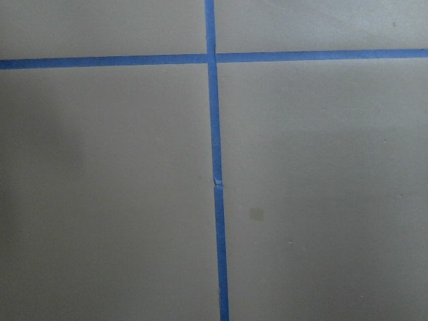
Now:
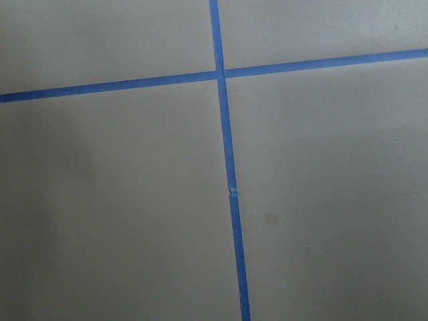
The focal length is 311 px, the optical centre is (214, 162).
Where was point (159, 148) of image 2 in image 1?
[141, 133]
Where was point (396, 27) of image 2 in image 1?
[394, 23]
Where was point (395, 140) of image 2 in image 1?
[385, 140]
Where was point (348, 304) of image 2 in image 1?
[327, 303]
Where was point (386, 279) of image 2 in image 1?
[366, 278]
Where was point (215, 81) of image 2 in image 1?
[206, 65]
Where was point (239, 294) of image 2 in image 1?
[218, 290]
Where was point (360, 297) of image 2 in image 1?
[339, 296]
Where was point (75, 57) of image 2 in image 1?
[52, 26]
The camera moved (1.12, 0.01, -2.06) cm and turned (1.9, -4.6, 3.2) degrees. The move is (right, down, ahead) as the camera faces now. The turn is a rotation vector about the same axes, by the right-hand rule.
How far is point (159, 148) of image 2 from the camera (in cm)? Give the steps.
In image 1: (141, 133)
Lens distortion: small
With the camera's turn undone = (141, 133) rotated by (-1.9, 4.6, -3.2) degrees = (166, 147)
Disparity in x = 166 - 159 = 7 px, too small to triangulate
Depth by eye ≈ 35.7 cm
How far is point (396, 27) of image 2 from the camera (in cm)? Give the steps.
In image 1: (394, 23)
Lens distortion: small
With the camera's turn undone = (394, 23) rotated by (-1.9, 4.6, -3.2) degrees = (418, 18)
Disparity in x = 418 - 396 = 22 px
Pixels from centre = 418 - 214 = 204 px
Depth = (focal length · move right - pixels from centre · move ahead) / disparity = (311 · 1.12 - 204 · (-2.06)) / 22 = (348.32 - (-420.24)) / 22 = 768.56 / 22 = 34.9 cm
